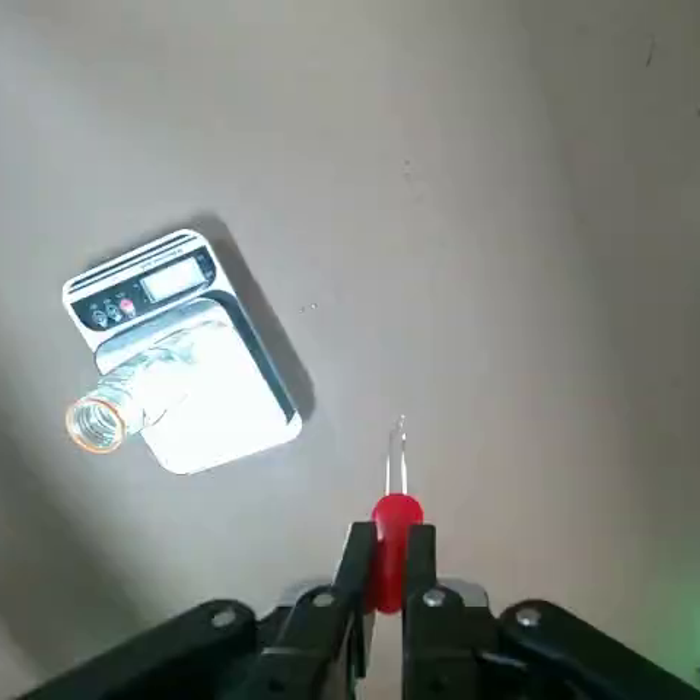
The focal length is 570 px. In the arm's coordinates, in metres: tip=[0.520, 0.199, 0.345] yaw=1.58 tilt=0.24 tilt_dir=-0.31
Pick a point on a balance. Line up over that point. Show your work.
Balance: pixel (181, 352)
Where the gripper would land: (447, 281)
Gap right in the picture: about -0.221 m
Gap up in the picture: about -0.053 m
Picture right, in the arm's axes = (cos(yaw), sin(yaw)) = (cos(1.58), sin(1.58)) = (-0.009, 1.000)
Picture up, in the arm's axes = (-sin(yaw), cos(yaw)) = (-1.000, -0.009)
Move = gap right * picture right + gap up * picture up = -0.221 * (-0.009, 1.000) + (-0.053) * (-1.000, -0.009) = (0.055, -0.221) m
Target = tip + move = (0.520, 0.199) + (0.055, -0.221) = (0.575, -0.022) m
Distance to move = sqrt(0.055^2 + (-0.221)^2) = 0.228 m
Lined up before the move (within 0.02 m)? 0.228 >= 0.02, so no
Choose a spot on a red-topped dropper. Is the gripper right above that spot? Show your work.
Red-topped dropper: pixel (394, 528)
Where the gripper would land: (447, 281)
Gap right in the picture: about 0.000 m
Gap up in the picture: about 0.006 m (measured parallel to the ground, though from here the point appears below the landing spot)
Picture right, in the arm's axes = (cos(yaw), sin(yaw)) = (cos(1.58), sin(1.58)) = (-0.009, 1.000)
Picture up, in the arm's axes = (-sin(yaw), cos(yaw)) = (-1.000, -0.009)
Move = gap right * picture right + gap up * picture up = 0.000 * (-0.009, 1.000) + 0.006 * (-1.000, -0.009) = (-0.006, 0.000) m
Target = tip + move = (0.520, 0.199) + (-0.006, 0.000) = (0.514, 0.199) m
Distance to move = sqrt((-0.006)^2 + 0.000^2) = 0.006 m
Lined up (within 0.02 m)? 0.006 < 0.02, so yes
